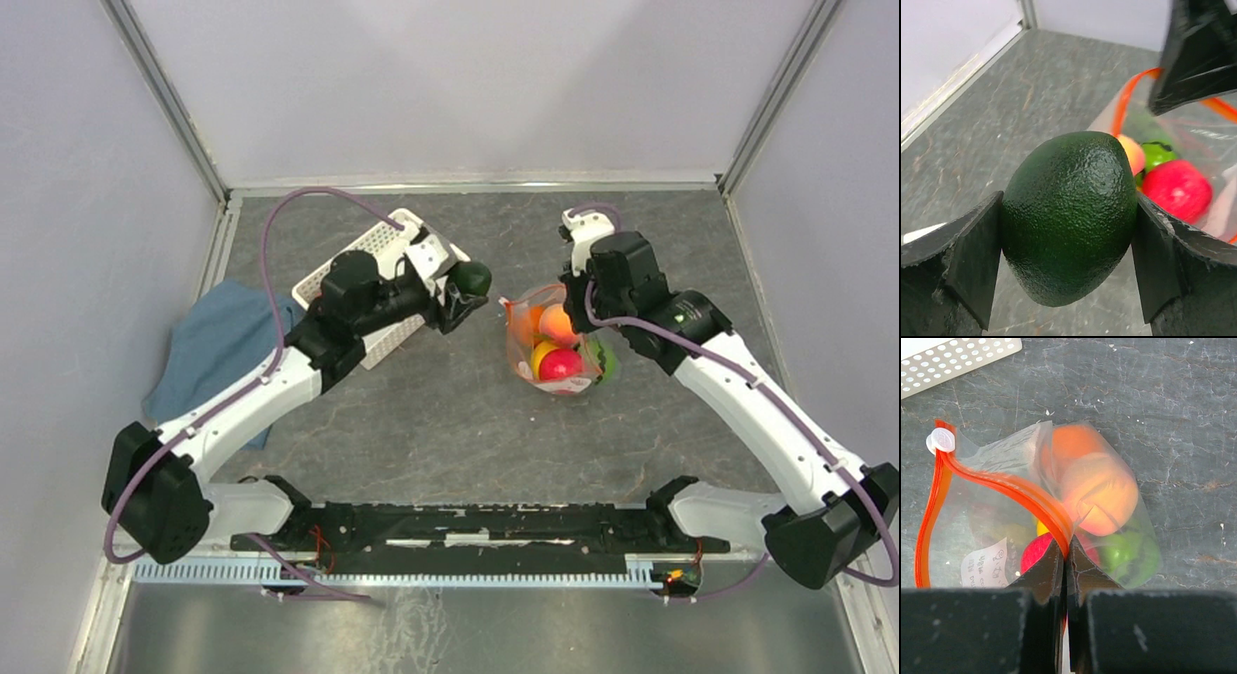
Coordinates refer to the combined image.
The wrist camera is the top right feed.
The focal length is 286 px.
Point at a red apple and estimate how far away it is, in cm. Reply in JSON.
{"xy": [1176, 190], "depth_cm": 31.7}
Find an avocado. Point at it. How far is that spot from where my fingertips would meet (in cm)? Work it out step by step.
Where the fingertips would meet: pixel (1066, 197), depth ≈ 14.9 cm
Avocado: pixel (1070, 215), depth ≈ 10.6 cm
Ahead = object depth − fingertip depth = 10.6 − 14.9 = -4.3 cm
Right of the fingertips ≈ 0.2 cm
Down from the fingertips ≈ 0.1 cm
Straight-line distance = √(ahead² + right² + down²) = √((-4.3)² + 0.2² + 0.1²) = 4.3 cm
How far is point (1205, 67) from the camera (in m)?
0.203
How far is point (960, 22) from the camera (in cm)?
64.7
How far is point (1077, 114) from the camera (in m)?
0.573
